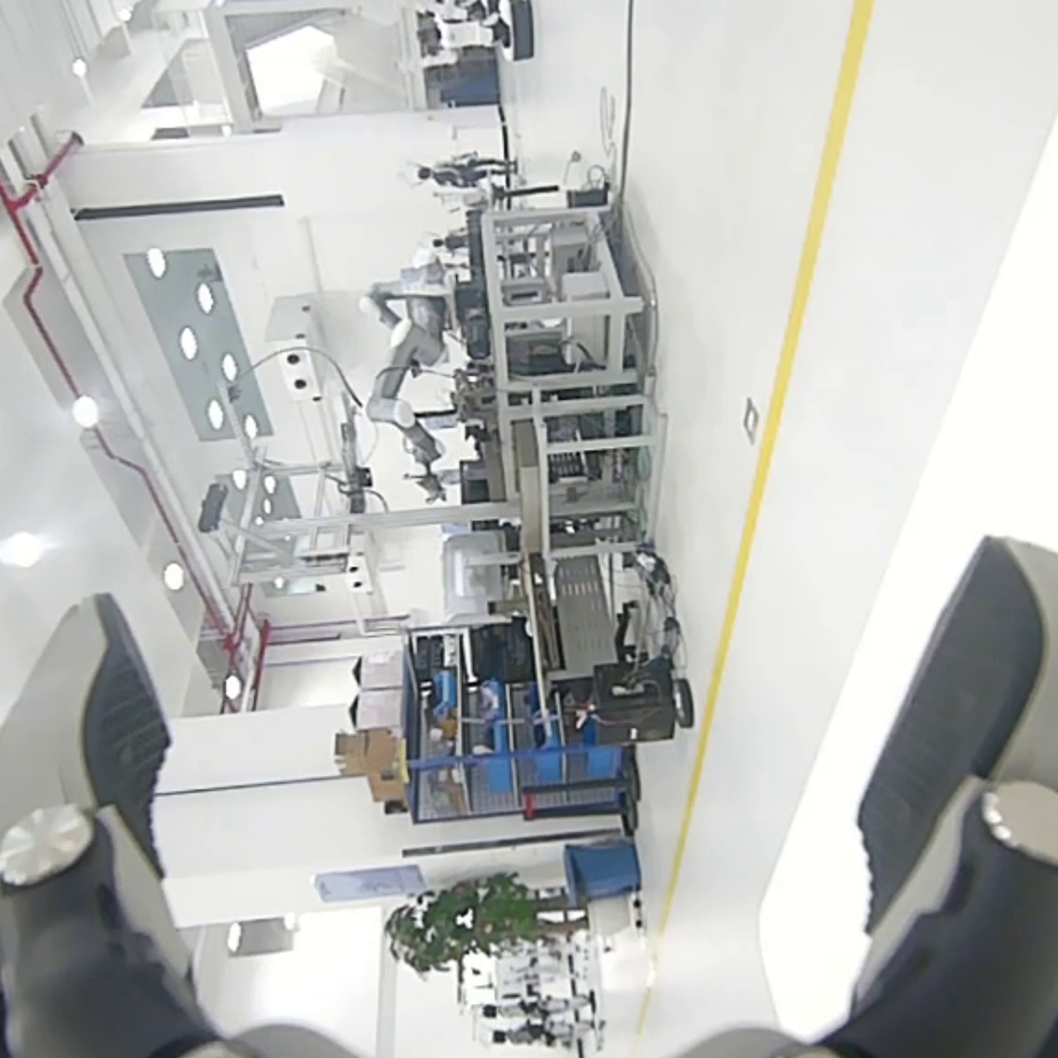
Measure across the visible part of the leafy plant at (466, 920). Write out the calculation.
True size: about 113.6 cm
Opposite edges: (390, 946), (537, 896)
Size in the image = sqrt((537 - 390)^2 + (946 - 896)^2) = 155 px
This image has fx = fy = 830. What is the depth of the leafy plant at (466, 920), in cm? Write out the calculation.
Distance = focal length * true size / size in the image = 830 * 113.6 / 155 = 608.3 cm
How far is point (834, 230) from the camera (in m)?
2.19
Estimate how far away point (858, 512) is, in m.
2.16
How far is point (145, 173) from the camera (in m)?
5.68
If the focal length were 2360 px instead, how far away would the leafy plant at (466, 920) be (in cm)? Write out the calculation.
Distance = focal length * true size / size in the image = 2360 * 113.6 / 155 = 1729.7 cm
